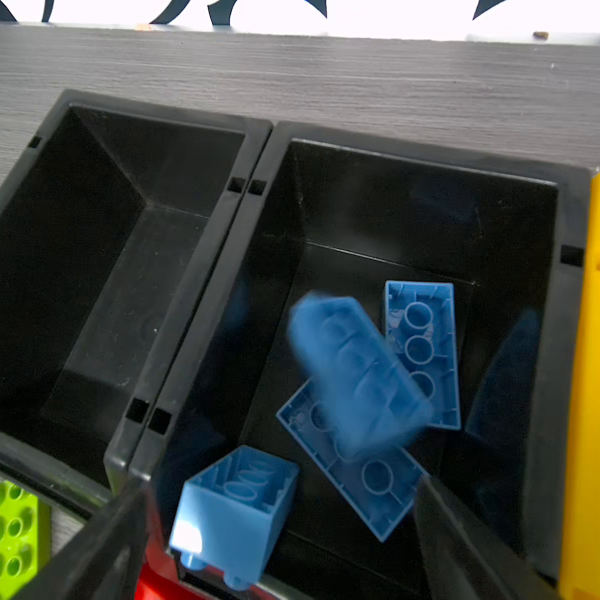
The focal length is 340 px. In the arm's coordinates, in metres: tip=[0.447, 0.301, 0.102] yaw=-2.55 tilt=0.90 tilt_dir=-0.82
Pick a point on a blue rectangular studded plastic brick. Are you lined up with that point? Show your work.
Blue rectangular studded plastic brick: pixel (236, 498)
Going straight down, the gripper lands at: (315, 478)
Offset right in the picture ≈ -0.020 m
Offset up in the picture ≈ -0.003 m
Picture right, in the arm's axes = (cos(yaw), sin(yaw)) = (cos(-2.55), sin(-2.55)) = (-0.830, -0.558)
Picture up, in the arm's axes = (-sin(yaw), cos(yaw)) = (0.558, -0.830)
Move = offset right × picture right + offset up × picture up = -0.020 × (-0.830, -0.558) + (-0.003) × (0.558, -0.830) = (0.015, 0.014) m
Target = tip + move = (0.447, 0.301) + (0.015, 0.014) = (0.462, 0.315) m
Distance to move = √(0.015² + 0.014²) = 0.021 m
Lined up (within 0.02 m)? 0.021 ≥ 0.02, so no
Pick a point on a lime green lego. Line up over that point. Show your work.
Lime green lego: pixel (16, 528)
Going straight down, the gripper lands at: (315, 478)
Offset right in the picture ≈ -0.155 m
Offset up in the picture ≈ -0.021 m
Picture right, in the arm's axes = (cos(yaw), sin(yaw)) = (cos(-2.55), sin(-2.55)) = (-0.830, -0.558)
Picture up, in the arm's axes = (-sin(yaw), cos(yaw)) = (0.558, -0.830)
Move = offset right × picture right + offset up × picture up = -0.155 × (-0.830, -0.558) + (-0.021) × (0.558, -0.830) = (0.117, 0.104) m
Target = tip + move = (0.447, 0.301) + (0.117, 0.104) = (0.564, 0.405) m
Distance to move = √(0.117² + 0.104²) = 0.157 m
Lined up already (within 0.02 m)? 0.157 ≥ 0.02, so no
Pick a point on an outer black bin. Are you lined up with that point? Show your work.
Outer black bin: pixel (36, 346)
Going straight down, the gripper lands at: (315, 478)
Offset right in the picture ≈ -0.151 m
Offset up in the picture ≈ 0.064 m
Picture right, in the arm's axes = (cos(yaw), sin(yaw)) = (cos(-2.55), sin(-2.55)) = (-0.830, -0.558)
Picture up, in the arm's axes = (-sin(yaw), cos(yaw)) = (0.558, -0.830)
Move = offset right × picture right + offset up × picture up = -0.151 × (-0.830, -0.558) + 0.064 × (0.558, -0.830) = (0.161, 0.031) m
Target = tip + move = (0.447, 0.301) + (0.161, 0.031) = (0.608, 0.332) m
Distance to move = √(0.161² + 0.031²) = 0.164 m
Lined up (within 0.02 m)? 0.164 ≥ 0.02, so no
